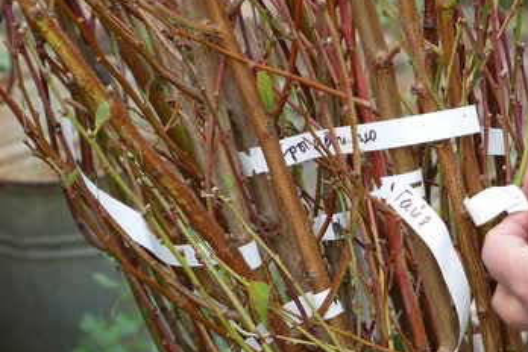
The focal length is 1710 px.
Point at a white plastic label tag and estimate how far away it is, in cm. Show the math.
Pixel: (370, 137)
Opposite edges: (240, 158), (477, 119)
Size in the image = sqrt((477 - 240)^2 + (158 - 119)^2) = 240 px
Physical size: about 15.4 cm
Depth = focal length * physical size / size in the image = 1710 * 15.4 / 240 = 109.7 cm
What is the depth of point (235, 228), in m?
1.169
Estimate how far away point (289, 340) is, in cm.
113.3
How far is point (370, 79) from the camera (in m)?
1.107
